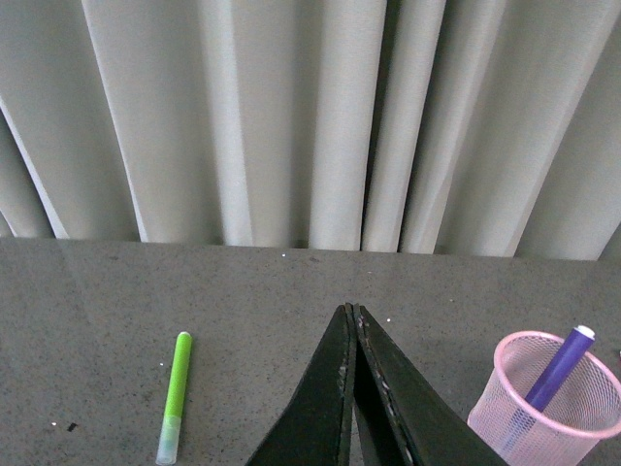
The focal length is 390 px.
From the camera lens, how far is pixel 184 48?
45.4 centimetres

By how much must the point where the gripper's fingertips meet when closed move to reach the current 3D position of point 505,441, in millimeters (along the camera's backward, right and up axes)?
(-199, 144, -138)

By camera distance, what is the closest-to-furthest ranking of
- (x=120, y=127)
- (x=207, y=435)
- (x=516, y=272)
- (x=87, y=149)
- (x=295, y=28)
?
1. (x=207, y=435)
2. (x=295, y=28)
3. (x=120, y=127)
4. (x=87, y=149)
5. (x=516, y=272)

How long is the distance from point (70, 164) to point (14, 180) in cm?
8.1

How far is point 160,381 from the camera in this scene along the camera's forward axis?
0.38 m

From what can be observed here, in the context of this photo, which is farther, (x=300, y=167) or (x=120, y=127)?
(x=300, y=167)

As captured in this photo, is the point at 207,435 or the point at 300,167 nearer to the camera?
the point at 207,435

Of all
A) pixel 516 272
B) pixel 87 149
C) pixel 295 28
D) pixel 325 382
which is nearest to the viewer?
pixel 325 382

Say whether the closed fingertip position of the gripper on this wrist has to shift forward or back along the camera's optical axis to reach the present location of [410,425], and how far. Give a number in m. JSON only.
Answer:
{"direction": "back", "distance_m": 0.041}

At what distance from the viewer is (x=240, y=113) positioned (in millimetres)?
455

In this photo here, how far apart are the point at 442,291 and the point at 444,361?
121 mm

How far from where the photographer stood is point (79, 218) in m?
0.56

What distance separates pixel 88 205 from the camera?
1.847 feet

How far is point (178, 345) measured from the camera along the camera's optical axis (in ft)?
1.33

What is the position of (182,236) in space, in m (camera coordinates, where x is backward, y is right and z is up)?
(-0.596, -0.197, 0.003)

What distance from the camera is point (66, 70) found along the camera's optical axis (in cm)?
46.0

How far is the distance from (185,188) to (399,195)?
302mm

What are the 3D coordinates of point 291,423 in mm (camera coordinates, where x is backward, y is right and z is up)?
(-61, -3, -29)

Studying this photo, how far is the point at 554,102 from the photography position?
455 millimetres

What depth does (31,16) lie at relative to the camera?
418 millimetres

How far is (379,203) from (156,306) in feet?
1.05

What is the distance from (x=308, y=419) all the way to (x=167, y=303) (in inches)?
17.73

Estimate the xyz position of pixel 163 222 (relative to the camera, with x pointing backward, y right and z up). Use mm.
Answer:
(-567, -216, 23)

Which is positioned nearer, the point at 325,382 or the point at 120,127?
the point at 325,382

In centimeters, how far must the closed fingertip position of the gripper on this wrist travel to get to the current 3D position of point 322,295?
40.3

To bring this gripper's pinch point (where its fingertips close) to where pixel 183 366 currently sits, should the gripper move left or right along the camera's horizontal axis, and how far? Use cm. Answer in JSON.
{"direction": "left", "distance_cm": 13.6}

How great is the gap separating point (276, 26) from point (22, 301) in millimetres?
442
